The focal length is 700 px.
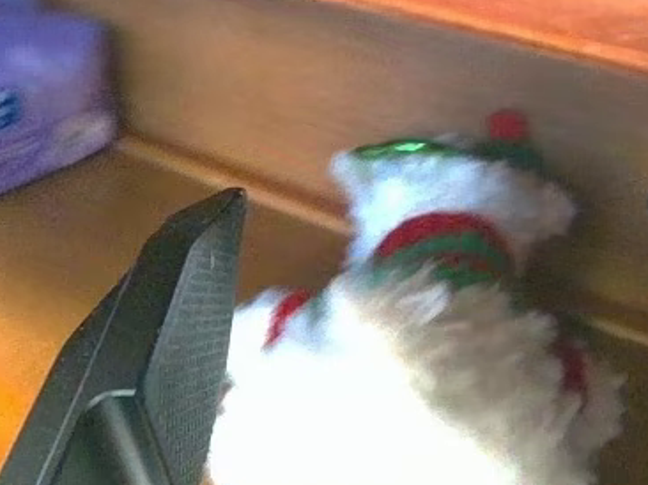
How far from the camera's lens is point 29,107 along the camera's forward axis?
1.014 ft

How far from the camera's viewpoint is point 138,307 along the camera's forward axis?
0.270 feet

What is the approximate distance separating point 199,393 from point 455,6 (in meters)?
0.056

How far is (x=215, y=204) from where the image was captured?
10.8 cm

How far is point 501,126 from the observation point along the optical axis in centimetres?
23.8

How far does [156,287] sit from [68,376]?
0.014m

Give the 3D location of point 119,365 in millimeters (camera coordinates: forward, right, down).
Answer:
(75, -21, 12)

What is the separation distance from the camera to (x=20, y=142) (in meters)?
0.314

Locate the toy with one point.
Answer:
(438, 349)

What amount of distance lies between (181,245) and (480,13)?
0.047 metres

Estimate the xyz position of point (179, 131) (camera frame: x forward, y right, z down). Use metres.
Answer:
(0.351, -0.070, -0.055)

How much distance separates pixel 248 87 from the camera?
31.4 centimetres

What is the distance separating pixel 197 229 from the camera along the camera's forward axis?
3.78 inches

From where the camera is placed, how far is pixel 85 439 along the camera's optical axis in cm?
7.2
